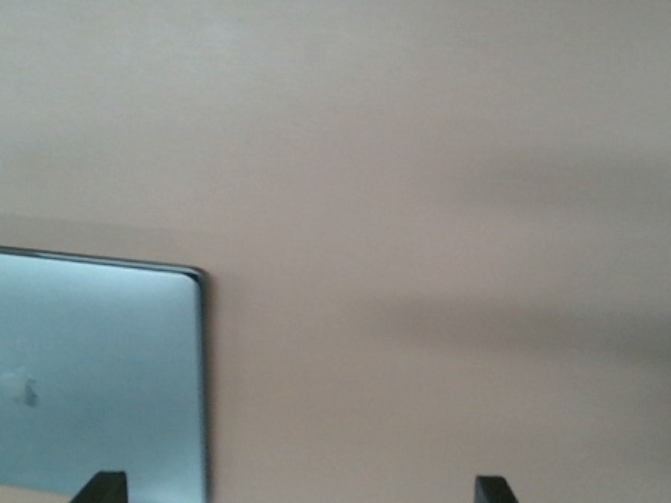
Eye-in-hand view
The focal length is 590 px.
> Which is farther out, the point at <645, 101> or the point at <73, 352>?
That would be the point at <73, 352>.
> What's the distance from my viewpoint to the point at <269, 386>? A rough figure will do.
About 17 inches from the camera.
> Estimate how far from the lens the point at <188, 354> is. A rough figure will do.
Roughly 17 inches.
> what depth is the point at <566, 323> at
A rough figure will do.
It's roughly 16 inches from the lens.
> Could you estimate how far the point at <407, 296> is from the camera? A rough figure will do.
Estimated at 16 inches.
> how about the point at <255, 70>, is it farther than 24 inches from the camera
no
